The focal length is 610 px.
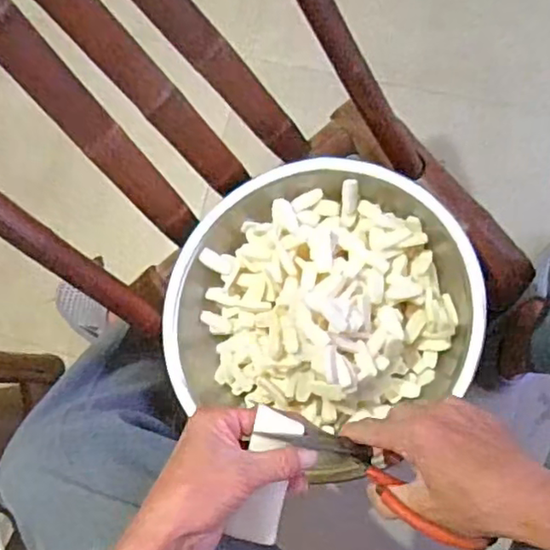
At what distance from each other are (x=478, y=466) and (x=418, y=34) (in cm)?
90.2

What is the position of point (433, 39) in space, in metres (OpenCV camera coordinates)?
(0.277, -0.406, 1.081)

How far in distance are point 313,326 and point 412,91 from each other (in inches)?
25.74

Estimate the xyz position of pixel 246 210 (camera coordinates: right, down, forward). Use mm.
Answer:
(-33, -76, 750)

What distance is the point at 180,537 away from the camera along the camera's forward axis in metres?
0.395

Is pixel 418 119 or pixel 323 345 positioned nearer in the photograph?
pixel 323 345

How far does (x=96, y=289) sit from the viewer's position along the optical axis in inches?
25.64

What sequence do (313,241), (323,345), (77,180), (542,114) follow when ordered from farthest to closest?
(77,180), (542,114), (313,241), (323,345)

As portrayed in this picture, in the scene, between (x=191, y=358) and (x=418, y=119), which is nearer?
(x=191, y=358)

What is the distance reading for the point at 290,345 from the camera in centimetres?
60.0

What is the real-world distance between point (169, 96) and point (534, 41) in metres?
0.712

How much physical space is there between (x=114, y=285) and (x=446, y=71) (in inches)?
28.08

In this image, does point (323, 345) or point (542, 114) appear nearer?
point (323, 345)

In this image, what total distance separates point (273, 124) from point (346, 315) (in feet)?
0.803

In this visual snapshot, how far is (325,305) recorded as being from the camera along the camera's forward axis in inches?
23.09

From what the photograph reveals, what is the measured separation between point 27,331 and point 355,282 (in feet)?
2.384

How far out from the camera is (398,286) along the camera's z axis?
2.113 ft

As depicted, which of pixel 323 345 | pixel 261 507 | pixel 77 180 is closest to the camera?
pixel 261 507

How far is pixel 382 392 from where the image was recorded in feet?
2.148

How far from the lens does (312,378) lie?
632 mm

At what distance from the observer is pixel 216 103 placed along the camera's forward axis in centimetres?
65.5

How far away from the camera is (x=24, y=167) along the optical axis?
3.696 feet

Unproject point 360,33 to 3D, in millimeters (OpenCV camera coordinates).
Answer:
(156, -432, 1134)
